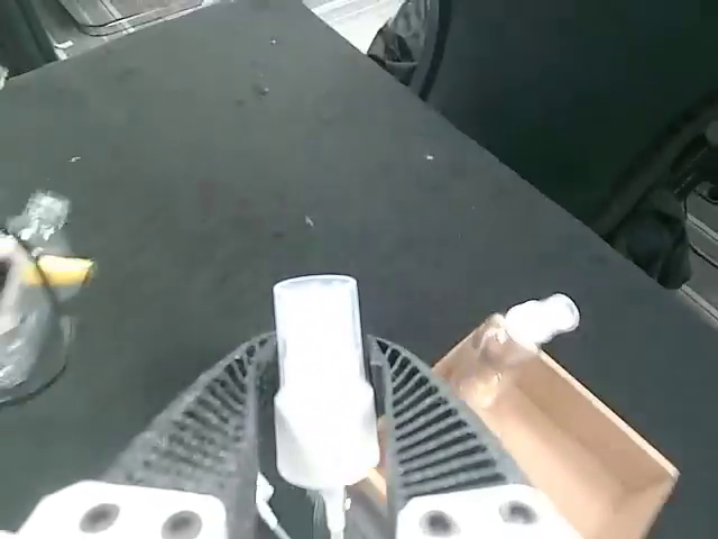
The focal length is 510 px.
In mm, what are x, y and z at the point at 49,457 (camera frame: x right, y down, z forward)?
(-209, 132, 353)

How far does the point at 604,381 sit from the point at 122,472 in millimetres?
399

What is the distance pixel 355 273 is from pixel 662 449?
26.7 centimetres

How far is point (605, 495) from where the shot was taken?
1.173 ft

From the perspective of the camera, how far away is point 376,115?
530mm

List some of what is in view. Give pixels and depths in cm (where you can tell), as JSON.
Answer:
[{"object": "capped bottle", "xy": [505, 348]}, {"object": "held clear bottle", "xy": [22, 326]}, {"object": "cardboard box", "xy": [583, 449], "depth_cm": 37.2}]

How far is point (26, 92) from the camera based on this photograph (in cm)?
52.1

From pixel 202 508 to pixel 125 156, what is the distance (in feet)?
1.55

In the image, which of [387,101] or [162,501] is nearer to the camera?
[162,501]

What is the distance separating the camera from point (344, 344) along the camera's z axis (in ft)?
0.40

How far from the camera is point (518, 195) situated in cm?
48.8

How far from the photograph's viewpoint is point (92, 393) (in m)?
0.38

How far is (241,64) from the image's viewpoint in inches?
21.87

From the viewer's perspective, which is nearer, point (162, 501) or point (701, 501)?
point (162, 501)

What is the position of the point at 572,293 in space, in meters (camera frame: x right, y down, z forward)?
(0.190, 0.023, 0.438)

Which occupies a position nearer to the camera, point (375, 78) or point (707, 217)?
point (375, 78)

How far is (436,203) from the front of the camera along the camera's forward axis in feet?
1.56

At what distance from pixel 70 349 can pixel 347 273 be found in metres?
0.22
